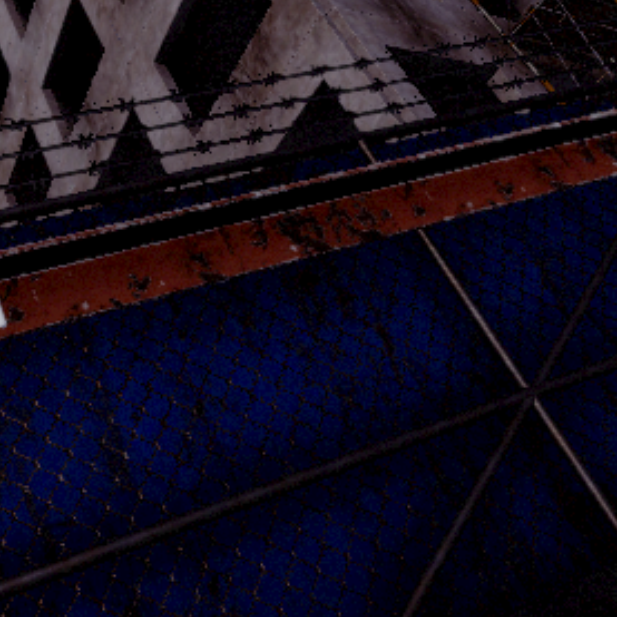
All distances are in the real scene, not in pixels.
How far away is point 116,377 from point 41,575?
0.63 metres

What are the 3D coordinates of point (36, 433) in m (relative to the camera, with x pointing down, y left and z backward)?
(0.36, 0.77, -1.91)

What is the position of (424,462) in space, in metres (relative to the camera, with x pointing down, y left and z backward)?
(0.47, -0.33, -2.22)

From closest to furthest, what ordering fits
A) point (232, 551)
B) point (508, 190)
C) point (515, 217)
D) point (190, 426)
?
point (232, 551)
point (190, 426)
point (508, 190)
point (515, 217)

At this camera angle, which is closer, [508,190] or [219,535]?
[219,535]

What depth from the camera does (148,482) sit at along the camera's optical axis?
1934 mm

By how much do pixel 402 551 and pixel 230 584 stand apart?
511 millimetres

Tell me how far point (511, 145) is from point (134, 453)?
154 cm

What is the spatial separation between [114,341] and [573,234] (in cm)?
178

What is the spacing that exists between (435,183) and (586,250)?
0.86m

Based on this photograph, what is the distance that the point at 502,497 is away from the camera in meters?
2.23

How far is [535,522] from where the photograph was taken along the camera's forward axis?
7.19ft

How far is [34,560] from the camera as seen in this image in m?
1.73

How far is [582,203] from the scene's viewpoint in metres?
3.01

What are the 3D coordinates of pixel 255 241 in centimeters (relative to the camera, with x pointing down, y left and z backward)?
(-19, 16, -204)

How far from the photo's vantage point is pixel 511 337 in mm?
2583

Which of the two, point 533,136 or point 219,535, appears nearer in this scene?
point 219,535

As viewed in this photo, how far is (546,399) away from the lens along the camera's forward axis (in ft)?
8.01

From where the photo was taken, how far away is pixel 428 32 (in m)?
12.4

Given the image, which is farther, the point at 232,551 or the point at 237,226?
the point at 237,226

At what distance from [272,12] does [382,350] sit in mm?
10573

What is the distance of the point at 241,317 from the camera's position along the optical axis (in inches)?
89.9

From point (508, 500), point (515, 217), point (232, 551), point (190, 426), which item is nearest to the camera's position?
point (232, 551)
